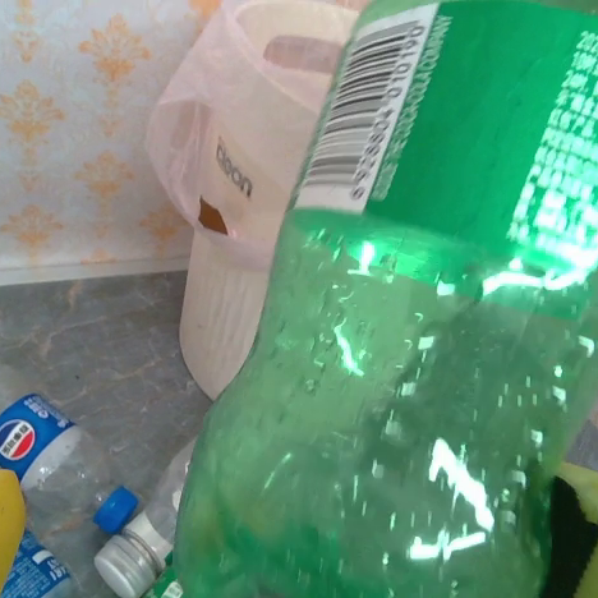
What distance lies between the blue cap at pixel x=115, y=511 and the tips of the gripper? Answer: 11.6 inches
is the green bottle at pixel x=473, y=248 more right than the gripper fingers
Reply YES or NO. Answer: YES
